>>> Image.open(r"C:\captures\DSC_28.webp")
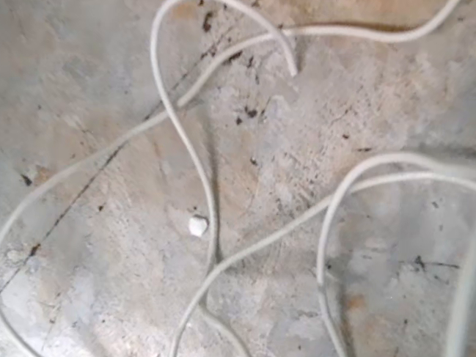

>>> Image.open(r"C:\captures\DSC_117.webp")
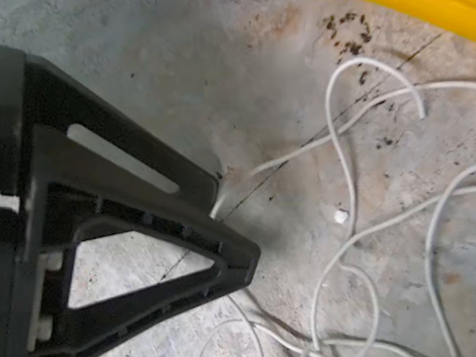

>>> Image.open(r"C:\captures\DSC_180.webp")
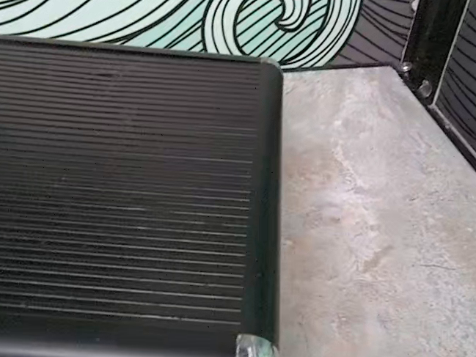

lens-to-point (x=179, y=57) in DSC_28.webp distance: 137 millimetres
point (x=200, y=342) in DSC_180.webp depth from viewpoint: 156 millimetres
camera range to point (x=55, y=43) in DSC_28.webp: 150 millimetres
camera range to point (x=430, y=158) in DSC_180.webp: 351 millimetres
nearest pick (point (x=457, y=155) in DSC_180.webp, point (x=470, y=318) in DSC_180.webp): point (x=470, y=318) in DSC_180.webp
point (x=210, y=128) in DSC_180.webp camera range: 248 millimetres
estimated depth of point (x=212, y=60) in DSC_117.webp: 225 millimetres
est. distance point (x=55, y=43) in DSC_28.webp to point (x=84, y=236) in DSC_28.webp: 53 millimetres
